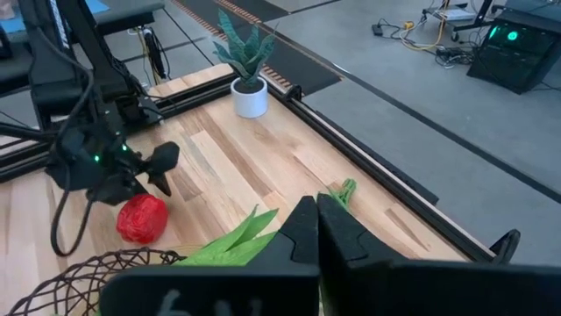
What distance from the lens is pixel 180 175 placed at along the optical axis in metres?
0.642

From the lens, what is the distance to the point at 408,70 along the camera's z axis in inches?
107.38

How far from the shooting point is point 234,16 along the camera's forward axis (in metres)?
3.713

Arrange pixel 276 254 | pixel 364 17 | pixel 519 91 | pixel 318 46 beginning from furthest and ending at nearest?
pixel 364 17 → pixel 318 46 → pixel 519 91 → pixel 276 254

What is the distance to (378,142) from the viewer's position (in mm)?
2025

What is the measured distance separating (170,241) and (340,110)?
1983 millimetres

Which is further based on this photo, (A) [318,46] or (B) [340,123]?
(A) [318,46]

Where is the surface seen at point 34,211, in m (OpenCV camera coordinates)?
(-0.513, 0.108, 0.571)

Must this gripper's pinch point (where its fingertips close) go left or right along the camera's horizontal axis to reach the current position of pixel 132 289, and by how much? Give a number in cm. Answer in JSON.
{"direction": "left", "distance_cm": 2.9}

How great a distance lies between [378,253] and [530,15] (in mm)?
3297

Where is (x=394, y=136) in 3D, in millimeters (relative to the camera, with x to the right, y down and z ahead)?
(811, -161, 2068)

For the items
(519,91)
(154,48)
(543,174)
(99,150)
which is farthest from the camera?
(519,91)

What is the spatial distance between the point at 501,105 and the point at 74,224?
2893 mm

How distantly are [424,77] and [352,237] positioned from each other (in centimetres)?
298.2

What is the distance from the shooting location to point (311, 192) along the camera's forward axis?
0.604m

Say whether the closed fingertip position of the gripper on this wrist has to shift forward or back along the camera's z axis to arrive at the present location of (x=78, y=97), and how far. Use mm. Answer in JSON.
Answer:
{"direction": "forward", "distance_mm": 302}

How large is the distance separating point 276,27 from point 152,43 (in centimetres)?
232.8

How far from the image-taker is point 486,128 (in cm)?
211.6

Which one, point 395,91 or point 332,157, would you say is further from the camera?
point 395,91

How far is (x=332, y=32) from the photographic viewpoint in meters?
3.333

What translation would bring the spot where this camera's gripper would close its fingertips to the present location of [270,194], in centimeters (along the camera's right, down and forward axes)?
(-3.9, 5.8, 49.4)

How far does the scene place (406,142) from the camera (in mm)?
2021

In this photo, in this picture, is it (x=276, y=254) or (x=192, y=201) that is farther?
(x=192, y=201)

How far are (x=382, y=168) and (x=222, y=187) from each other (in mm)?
361

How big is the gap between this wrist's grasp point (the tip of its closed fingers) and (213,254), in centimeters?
25.3

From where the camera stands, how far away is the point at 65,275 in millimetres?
433

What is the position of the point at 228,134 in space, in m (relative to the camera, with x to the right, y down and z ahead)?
(-0.144, -0.062, 0.735)
